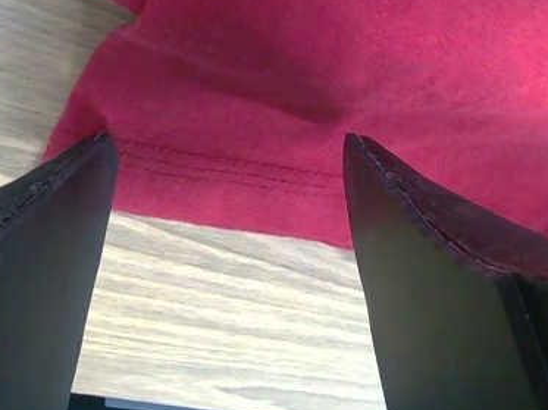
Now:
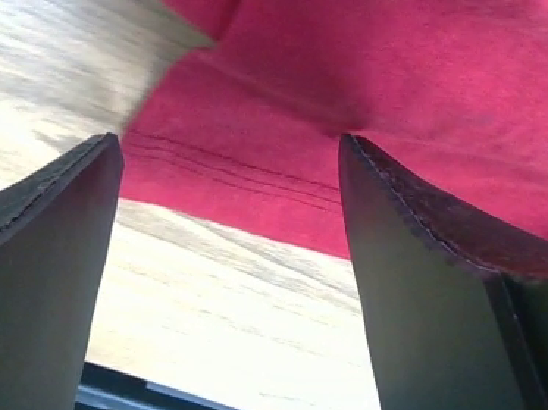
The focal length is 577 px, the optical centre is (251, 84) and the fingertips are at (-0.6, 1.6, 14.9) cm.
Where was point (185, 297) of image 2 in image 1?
[136, 301]
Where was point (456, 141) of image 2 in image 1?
[390, 96]
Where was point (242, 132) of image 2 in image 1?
[175, 116]
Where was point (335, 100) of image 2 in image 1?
[267, 66]
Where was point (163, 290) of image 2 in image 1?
[112, 297]
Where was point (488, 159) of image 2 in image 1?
[424, 113]
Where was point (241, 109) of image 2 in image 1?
[173, 90]
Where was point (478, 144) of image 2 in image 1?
[411, 96]
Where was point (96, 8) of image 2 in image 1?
out of view
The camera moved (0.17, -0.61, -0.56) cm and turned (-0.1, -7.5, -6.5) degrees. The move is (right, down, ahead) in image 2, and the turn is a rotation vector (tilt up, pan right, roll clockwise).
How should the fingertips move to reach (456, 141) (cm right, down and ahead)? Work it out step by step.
Match in image 1: (390, 96)
Lens distortion: small
Without the rotation = (390, 96) rotated by (0.1, 7.5, 6.5) degrees = (470, 116)
Disparity in y = 116 - 141 = -25 px
Pixels from centre = 116 - 84 = 32 px
Depth = (focal length * move down - pixels from centre * move ahead) / disparity = (577 * (-0.61) - 32 * (-0.56)) / (-25) = (-351.97 - (-17.92)) / (-25) = -334.05 / (-25) = 13.4 cm
Right of the camera = (x - centre x) * depth / focal length = (456 - 251) * 13.4 / 577 = 4.8 cm
Down from the camera = (y - centre y) * depth / focal length = (141 - 84) * 13.4 / 577 = 1.3 cm
From the fingertips = (right, down, depth) - fingertips = (4.8, 1.3, 13.4) - (-0.6, 1.6, 14.9) = (5.4, -0.3, -1.5) cm
Between the fingers? no
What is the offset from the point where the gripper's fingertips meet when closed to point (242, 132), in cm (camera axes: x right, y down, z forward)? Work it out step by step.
Match in image 1: (175, 116)
Lens distortion: small
Without the rotation = (175, 116) rotated by (0.1, 7.5, 6.5) degrees = (248, 110)
Disparity in y = 110 - 132 = -22 px
Pixels from centre = 110 - 84 = 26 px
Depth = (focal length * move down - pixels from centre * move ahead) / disparity = (577 * (-0.61) - 26 * (-0.56)) / (-22) = (-351.97 - (-14.56)) / (-22) = -337.41 / (-22) = 15.3 cm
Right of the camera = (x - centre x) * depth / focal length = (242 - 251) * 15.3 / 577 = -0.2 cm
Down from the camera = (y - centre y) * depth / focal length = (132 - 84) * 15.3 / 577 = 1.3 cm
From the fingertips = (right, down, depth) - fingertips = (-0.2, 1.3, 15.3) - (-0.6, 1.6, 14.9) = (0.4, -0.3, 0.4) cm
Between the fingers? maybe
